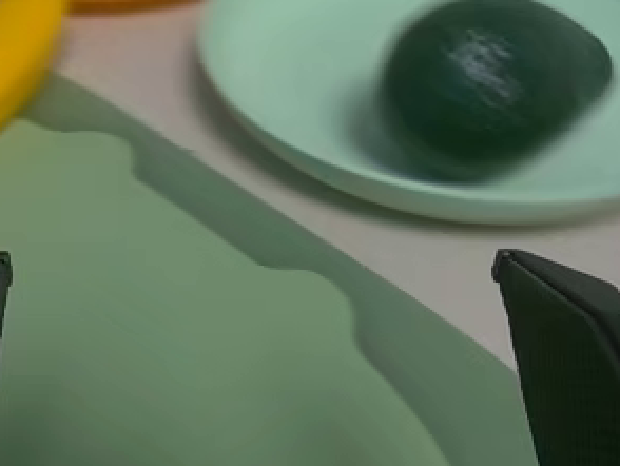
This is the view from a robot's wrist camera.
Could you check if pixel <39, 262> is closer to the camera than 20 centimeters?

Nope.

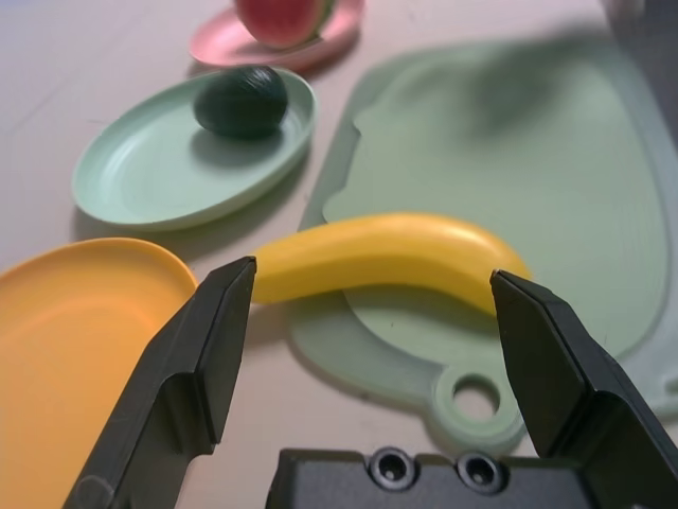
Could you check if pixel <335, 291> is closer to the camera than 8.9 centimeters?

Nope.

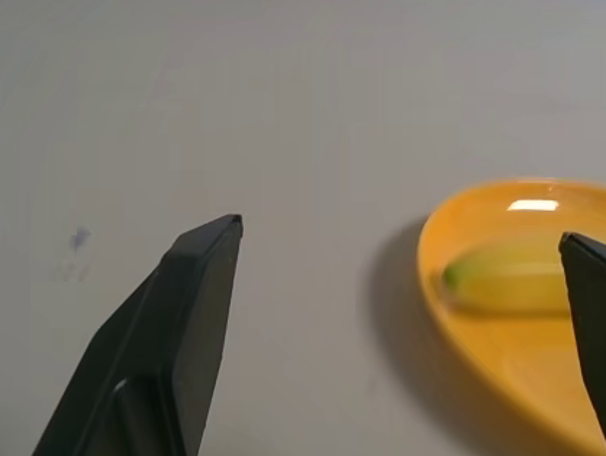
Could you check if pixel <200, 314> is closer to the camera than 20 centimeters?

Yep.

